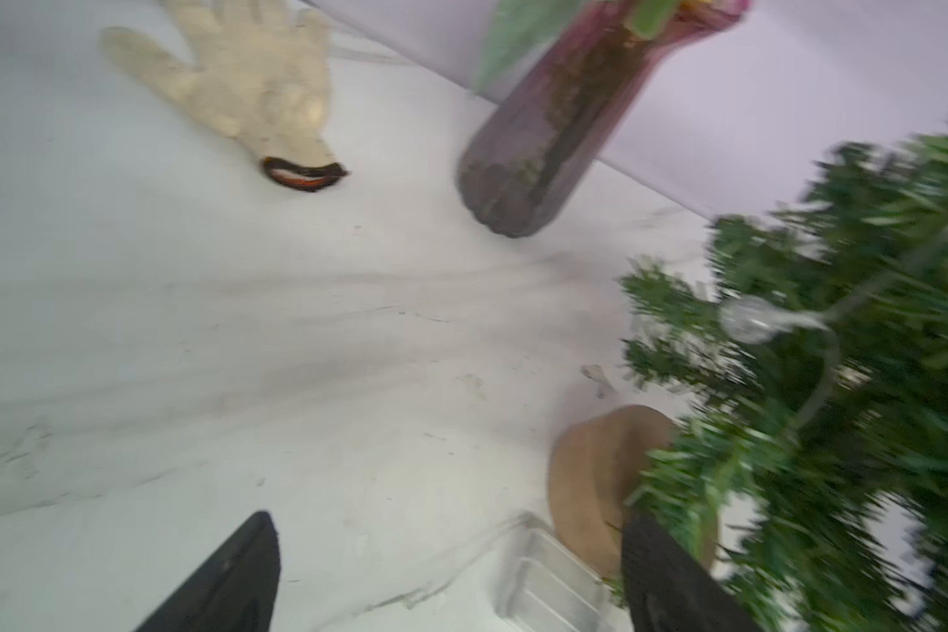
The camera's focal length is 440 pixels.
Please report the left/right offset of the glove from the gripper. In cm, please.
left: 15.7

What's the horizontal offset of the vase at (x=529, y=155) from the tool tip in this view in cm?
right: 5.6

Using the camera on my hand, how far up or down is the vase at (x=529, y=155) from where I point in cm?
up: 2.3

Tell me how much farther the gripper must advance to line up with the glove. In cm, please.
30.3

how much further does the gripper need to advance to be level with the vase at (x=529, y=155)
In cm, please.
28.3

